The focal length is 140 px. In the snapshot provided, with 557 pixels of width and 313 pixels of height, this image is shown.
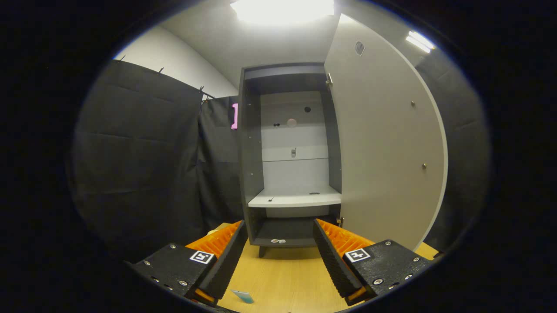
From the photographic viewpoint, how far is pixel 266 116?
754 mm

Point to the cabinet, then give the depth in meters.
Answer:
(250, 165), 0.537 meters

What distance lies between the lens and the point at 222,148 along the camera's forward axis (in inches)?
41.84

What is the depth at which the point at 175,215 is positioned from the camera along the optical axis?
0.711m

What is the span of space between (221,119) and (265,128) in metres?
0.638

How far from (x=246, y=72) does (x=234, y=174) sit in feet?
2.598

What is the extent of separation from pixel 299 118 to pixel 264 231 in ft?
2.189

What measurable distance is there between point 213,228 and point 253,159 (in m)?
0.845

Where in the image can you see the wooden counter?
(283,278)

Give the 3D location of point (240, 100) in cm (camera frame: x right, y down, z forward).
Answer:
(-15.1, -26.0, 46.0)

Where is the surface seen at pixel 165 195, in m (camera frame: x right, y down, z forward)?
(-0.777, 0.258, 0.687)

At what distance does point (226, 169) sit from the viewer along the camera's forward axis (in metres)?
1.017

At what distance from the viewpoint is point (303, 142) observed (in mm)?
725

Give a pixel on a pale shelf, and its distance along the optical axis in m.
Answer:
(296, 199), 0.501 m

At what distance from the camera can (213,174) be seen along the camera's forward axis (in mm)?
1006

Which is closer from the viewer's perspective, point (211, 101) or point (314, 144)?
point (314, 144)

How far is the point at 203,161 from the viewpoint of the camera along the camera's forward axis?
39.91 inches

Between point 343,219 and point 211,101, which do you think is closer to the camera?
point 343,219

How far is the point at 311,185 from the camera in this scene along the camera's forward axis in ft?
2.339

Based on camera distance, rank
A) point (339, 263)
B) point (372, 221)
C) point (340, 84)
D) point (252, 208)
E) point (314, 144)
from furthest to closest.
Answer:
point (314, 144)
point (252, 208)
point (340, 84)
point (372, 221)
point (339, 263)
